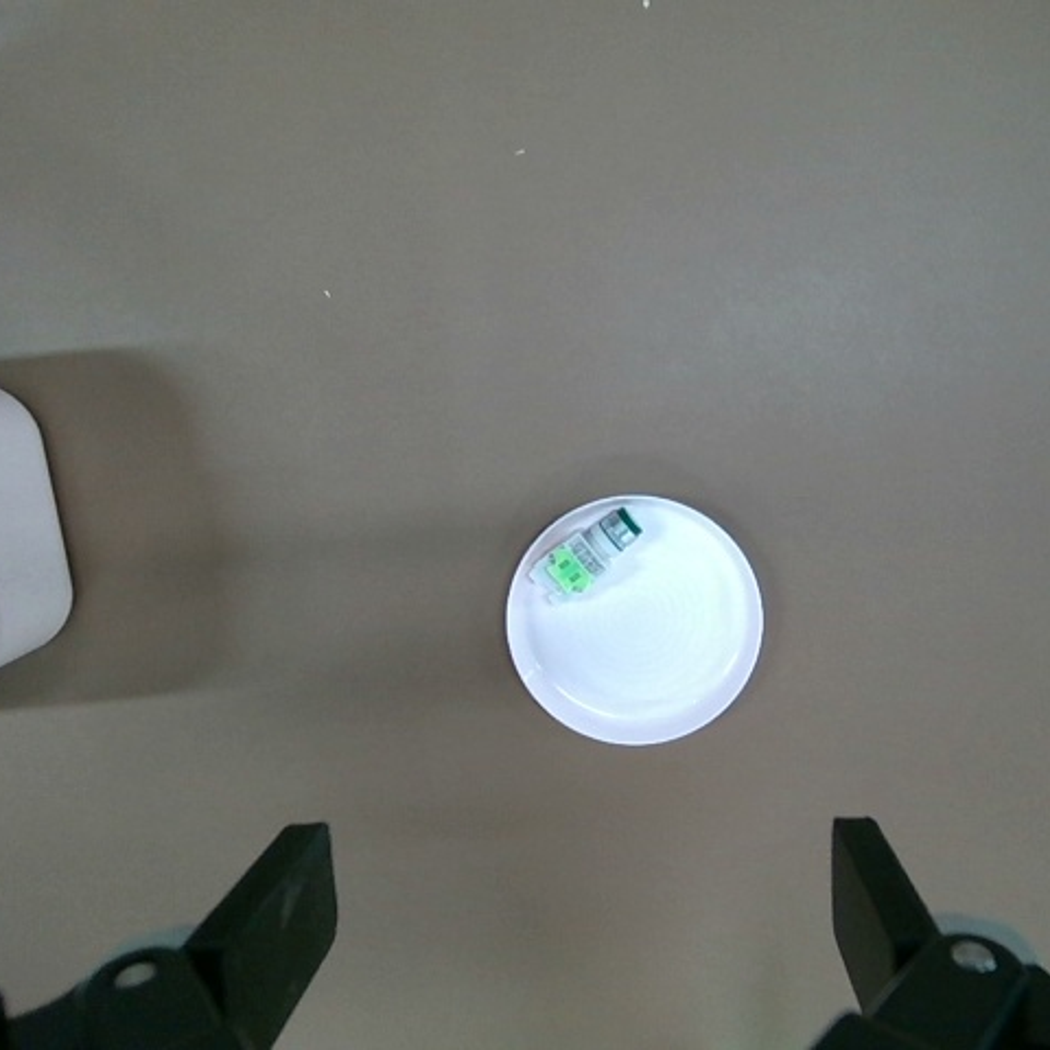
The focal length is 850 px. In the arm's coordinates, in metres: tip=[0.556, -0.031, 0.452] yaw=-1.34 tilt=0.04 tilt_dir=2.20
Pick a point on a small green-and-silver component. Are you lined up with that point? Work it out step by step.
Small green-and-silver component: pixel (589, 558)
Where the gripper would land: (640, 531)
Error right in the picture ≈ -0.036 m
Error up in the picture ≈ -0.018 m
Picture right, in the arm's axes = (cos(yaw), sin(yaw)) = (cos(-1.34), sin(-1.34)) = (0.229, -0.973)
Picture up, in the arm's axes = (-sin(yaw), cos(yaw)) = (0.973, 0.229)
Move = error right * picture right + error up * picture up = -0.036 * (0.229, -0.973) + (-0.018) * (0.973, 0.229) = (-0.026, 0.031) m
New position = tip + move = (0.556, -0.031) + (-0.026, 0.031) = (0.530, 0.000) m
Distance to move = sqrt((-0.026)^2 + 0.031^2) = 0.040 m
Lined up (within 0.02 m)? 0.040 >= 0.02, so no
